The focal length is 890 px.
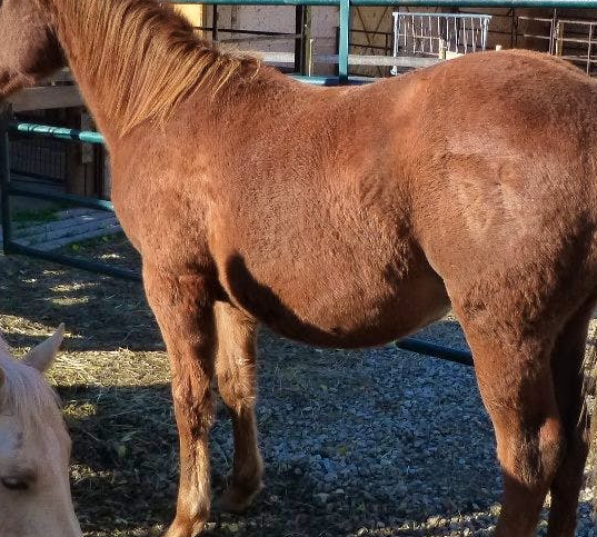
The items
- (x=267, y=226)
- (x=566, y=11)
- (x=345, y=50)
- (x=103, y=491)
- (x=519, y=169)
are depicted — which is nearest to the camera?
(x=519, y=169)

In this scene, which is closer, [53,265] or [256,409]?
[256,409]

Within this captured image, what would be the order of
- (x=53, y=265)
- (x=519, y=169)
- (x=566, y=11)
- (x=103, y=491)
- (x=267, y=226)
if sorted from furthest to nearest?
(x=566, y=11) > (x=53, y=265) > (x=103, y=491) > (x=267, y=226) > (x=519, y=169)

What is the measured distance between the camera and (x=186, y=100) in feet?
10.2

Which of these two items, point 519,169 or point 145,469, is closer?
point 519,169

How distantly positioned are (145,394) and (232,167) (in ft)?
6.27

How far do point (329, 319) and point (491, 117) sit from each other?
806 millimetres

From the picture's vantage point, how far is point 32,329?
5.32 meters

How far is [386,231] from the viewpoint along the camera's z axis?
2489 mm

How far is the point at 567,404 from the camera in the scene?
2.69 meters

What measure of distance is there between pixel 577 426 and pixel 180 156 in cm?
154

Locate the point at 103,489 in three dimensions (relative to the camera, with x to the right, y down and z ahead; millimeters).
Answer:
(-761, 867, 3532)

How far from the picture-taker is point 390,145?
8.07ft

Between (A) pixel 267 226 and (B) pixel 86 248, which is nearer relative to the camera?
(A) pixel 267 226

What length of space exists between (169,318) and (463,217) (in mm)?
1192

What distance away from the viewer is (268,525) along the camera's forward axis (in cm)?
330

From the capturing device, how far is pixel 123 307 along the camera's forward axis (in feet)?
19.1

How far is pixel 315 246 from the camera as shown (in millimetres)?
2643

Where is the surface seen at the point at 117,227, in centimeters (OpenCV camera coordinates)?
(-157, -36, 779)

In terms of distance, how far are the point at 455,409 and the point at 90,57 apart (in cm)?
234

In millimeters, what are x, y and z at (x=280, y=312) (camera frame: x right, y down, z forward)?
(-56, 142, 2851)

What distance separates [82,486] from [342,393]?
57.5 inches

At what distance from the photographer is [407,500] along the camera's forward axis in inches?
136
